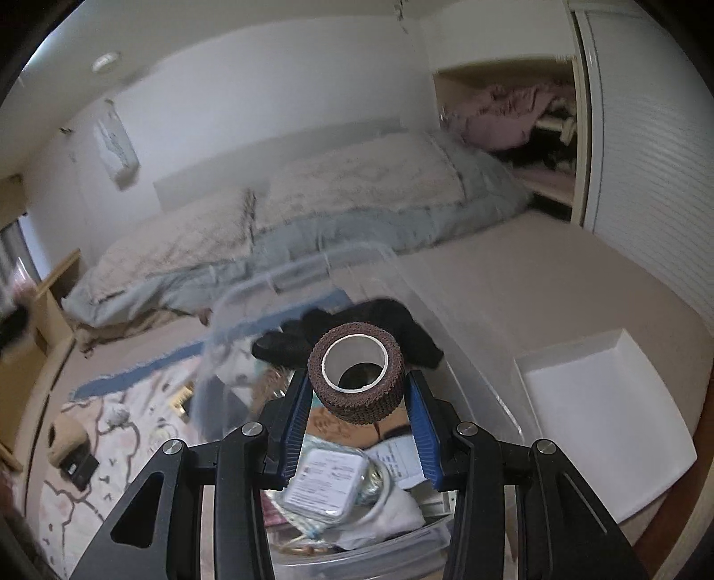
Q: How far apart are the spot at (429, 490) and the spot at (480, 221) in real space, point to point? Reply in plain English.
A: The distance from the spot at (429, 490) to the spot at (480, 221) is 81.7 cm.
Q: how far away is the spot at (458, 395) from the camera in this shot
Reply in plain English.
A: The camera is separated from the spot at (458, 395) by 23.9 cm.
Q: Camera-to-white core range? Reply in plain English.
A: Looking through the camera, the white core is about 13.3 cm away.
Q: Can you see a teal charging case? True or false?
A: false
